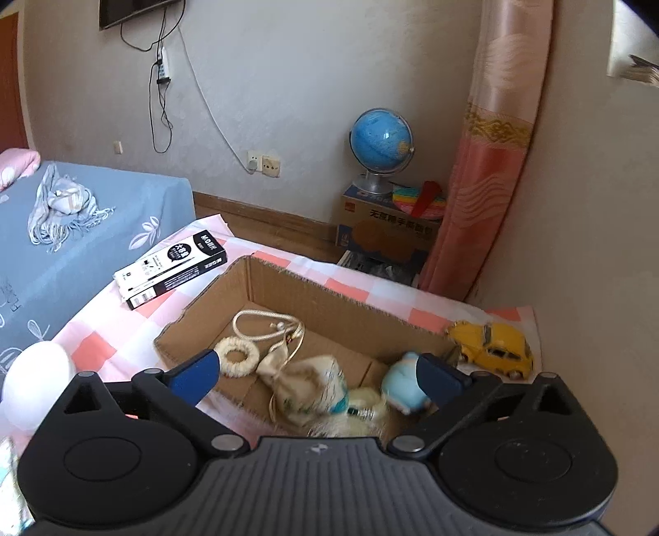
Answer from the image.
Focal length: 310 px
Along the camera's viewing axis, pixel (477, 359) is 29.9 cm out.
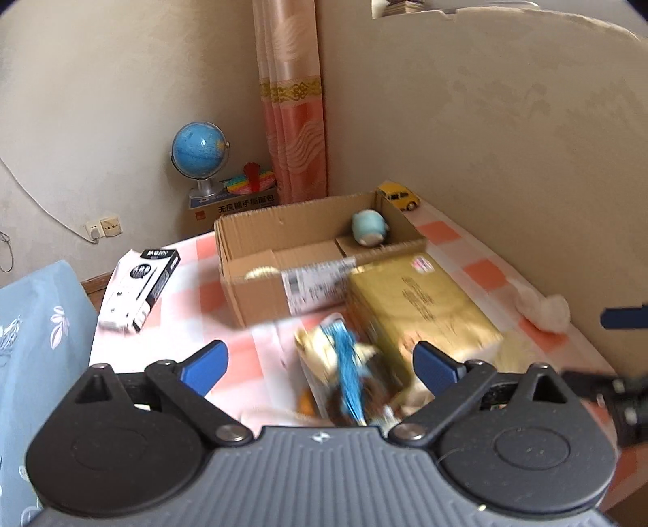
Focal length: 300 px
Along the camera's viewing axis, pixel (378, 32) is 46.8 cm out.
